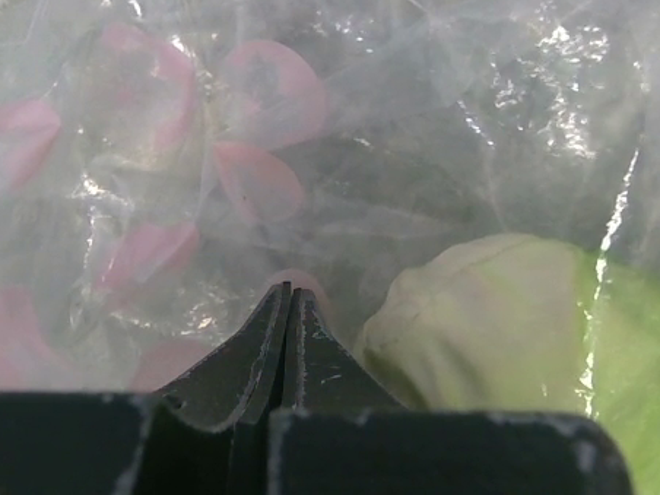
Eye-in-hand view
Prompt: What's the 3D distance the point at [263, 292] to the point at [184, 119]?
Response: ~5.6 centimetres.

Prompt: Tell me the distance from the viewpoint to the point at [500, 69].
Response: ~16.8 centimetres.

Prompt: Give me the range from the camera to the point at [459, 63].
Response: ~16.6 centimetres.

